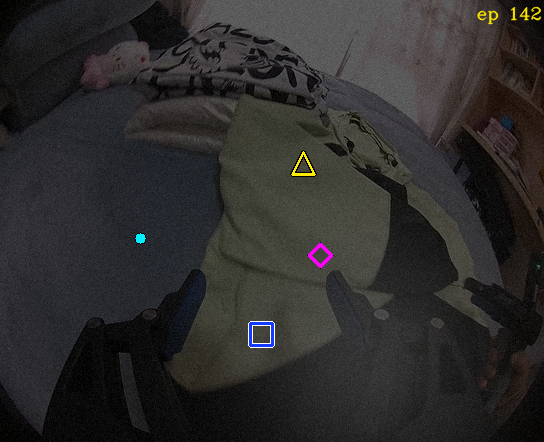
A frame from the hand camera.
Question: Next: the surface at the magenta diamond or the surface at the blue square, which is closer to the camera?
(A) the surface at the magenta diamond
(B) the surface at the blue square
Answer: (B) the surface at the blue square

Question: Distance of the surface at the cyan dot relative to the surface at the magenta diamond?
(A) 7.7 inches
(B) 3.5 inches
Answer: (A) 7.7 inches

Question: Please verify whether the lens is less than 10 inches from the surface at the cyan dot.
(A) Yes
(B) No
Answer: (A) Yes

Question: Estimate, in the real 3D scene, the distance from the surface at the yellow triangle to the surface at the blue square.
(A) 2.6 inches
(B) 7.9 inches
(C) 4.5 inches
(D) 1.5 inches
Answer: (B) 7.9 inches

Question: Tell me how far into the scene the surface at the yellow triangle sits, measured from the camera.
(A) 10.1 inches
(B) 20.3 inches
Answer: (A) 10.1 inches

